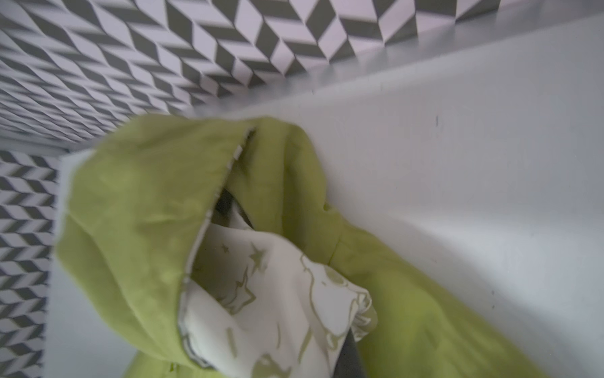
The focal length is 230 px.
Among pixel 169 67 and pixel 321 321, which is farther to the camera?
pixel 169 67

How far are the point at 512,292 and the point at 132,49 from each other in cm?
34.8

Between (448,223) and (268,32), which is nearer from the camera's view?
(448,223)

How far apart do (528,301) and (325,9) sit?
0.691ft

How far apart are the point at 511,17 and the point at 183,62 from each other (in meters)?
0.274

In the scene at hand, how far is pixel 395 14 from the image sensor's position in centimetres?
16.1

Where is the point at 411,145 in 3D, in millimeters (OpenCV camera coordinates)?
(78, -28, 155)

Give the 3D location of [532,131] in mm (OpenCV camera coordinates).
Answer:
(132, -31, 122)

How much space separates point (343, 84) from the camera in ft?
0.646

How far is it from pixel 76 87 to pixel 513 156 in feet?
1.510

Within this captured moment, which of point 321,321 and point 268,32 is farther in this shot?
point 268,32

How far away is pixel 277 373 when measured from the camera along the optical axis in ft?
0.210

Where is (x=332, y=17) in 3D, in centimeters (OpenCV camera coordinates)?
(2.3, -12.0, 17.1)

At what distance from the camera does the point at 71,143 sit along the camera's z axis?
0.523 metres

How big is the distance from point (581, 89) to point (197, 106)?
0.362 m

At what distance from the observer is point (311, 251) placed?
0.146 meters

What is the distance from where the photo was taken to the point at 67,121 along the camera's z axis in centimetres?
41.6

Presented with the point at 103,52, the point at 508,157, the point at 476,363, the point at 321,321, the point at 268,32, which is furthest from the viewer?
the point at 103,52

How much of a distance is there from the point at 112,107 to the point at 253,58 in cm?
26.2

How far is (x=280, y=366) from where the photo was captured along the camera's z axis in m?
0.066

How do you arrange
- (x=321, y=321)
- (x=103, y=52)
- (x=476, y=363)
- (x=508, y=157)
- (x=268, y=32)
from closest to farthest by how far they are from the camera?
(x=321, y=321), (x=476, y=363), (x=508, y=157), (x=268, y=32), (x=103, y=52)

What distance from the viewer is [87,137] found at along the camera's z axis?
18.69 inches

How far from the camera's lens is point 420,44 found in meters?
0.166
